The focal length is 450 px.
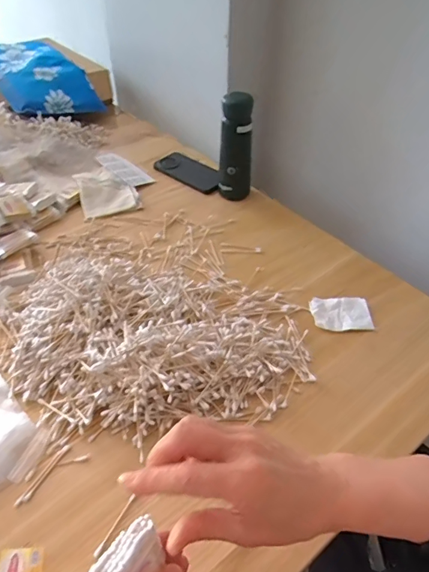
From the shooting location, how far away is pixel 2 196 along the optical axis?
795 millimetres

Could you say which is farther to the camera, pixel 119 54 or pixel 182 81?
pixel 119 54

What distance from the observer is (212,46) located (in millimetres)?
835

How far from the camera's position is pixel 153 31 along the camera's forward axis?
3.208 ft

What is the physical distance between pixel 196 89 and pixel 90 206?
0.33 metres

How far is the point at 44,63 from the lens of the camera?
106.7 centimetres

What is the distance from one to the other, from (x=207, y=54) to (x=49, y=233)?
0.44 metres

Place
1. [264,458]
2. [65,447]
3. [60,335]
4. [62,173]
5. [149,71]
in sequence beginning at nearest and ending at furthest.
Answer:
[264,458]
[65,447]
[60,335]
[62,173]
[149,71]

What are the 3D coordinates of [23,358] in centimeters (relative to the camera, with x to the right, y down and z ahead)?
(-24.8, 9.5, 59.5)

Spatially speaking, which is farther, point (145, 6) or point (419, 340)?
point (145, 6)

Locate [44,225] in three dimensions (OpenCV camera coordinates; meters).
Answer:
(-0.300, -0.107, 0.812)

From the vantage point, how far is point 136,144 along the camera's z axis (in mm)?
986

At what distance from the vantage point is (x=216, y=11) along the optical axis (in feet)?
2.59

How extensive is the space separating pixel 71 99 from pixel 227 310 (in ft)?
2.20

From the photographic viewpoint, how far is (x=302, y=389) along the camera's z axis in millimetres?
579

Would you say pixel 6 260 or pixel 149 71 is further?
pixel 149 71

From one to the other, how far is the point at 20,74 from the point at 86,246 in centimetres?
53.4

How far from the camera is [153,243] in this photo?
771 mm

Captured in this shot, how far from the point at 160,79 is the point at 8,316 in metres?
0.65

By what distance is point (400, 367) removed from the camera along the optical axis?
0.59 metres

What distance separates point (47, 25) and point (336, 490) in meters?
1.95

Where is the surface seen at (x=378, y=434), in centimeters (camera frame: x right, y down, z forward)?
(20.2, 18.2, 55.2)

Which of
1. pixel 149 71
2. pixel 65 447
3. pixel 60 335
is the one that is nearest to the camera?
pixel 65 447
